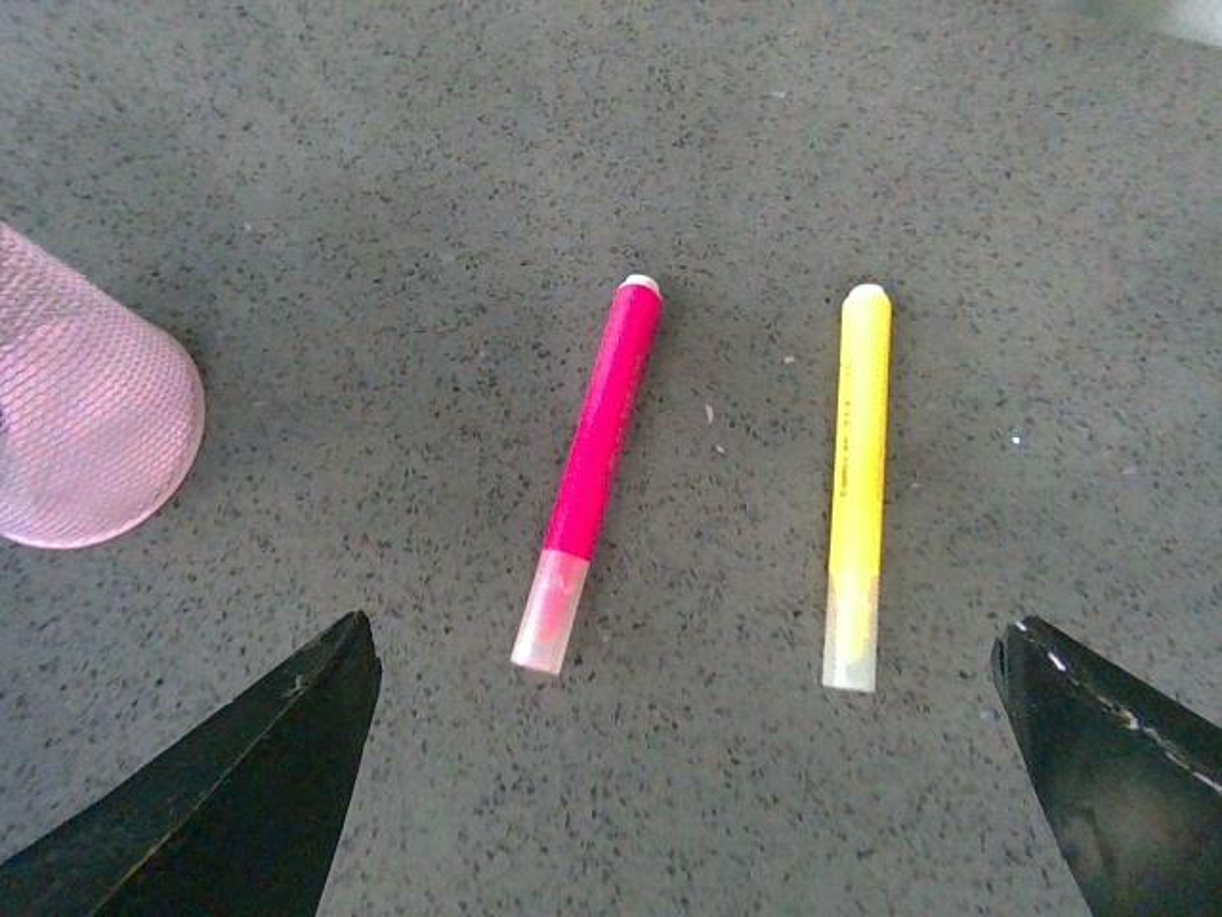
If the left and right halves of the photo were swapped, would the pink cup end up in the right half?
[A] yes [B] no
A
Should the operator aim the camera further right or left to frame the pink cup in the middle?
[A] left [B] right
A
